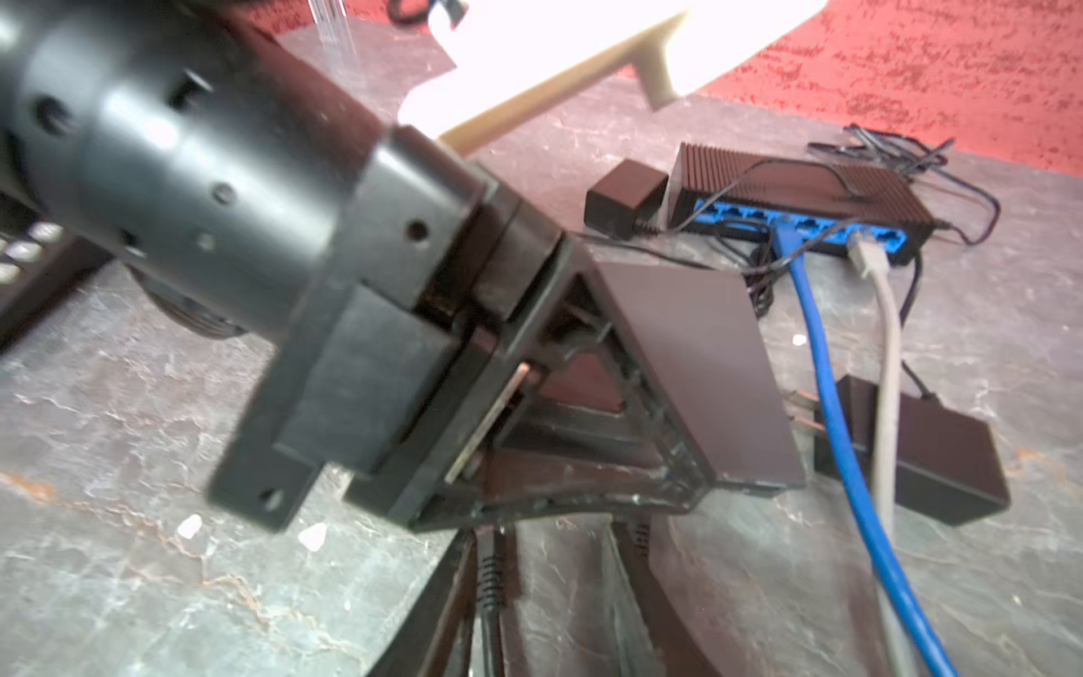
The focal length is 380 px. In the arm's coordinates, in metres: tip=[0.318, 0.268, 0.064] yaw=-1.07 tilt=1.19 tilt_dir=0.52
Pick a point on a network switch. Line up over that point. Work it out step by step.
Network switch: at (821, 188)
Going straight down, the gripper lands at: (536, 588)
Offset right in the image ≈ 0.179 m
Offset up in the image ≈ 0.192 m
Image right, in the arm's axes = (cos(yaw), sin(yaw)) = (cos(-1.07), sin(-1.07)) = (0.480, -0.877)
Image up, in the arm's axes = (-sin(yaw), cos(yaw)) = (0.877, 0.480)
Move = offset right · image right + offset up · image up = 0.179 · (0.480, -0.877) + 0.192 · (0.877, 0.480) = (0.254, -0.065) m
New position = tip + move = (0.318, 0.268) + (0.254, -0.065) = (0.572, 0.203) m
Length of the move = √(0.254² + (-0.065)²) = 0.262 m
Already lined up (within 0.02 m)? 0.262 ≥ 0.02, so no
